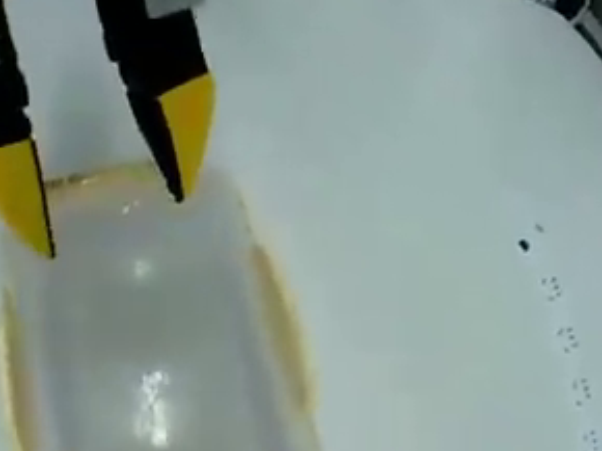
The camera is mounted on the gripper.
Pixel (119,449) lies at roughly 182 millimetres from the camera.
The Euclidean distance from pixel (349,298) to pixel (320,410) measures 70 millimetres.
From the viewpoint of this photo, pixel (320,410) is 221 millimetres away.
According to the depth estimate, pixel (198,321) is 229 millimetres from the camera.
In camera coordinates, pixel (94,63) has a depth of 319 millimetres.
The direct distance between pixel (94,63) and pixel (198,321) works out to 240 millimetres.
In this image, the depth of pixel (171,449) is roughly 189 millimetres.
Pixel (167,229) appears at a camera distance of 253 millimetres.
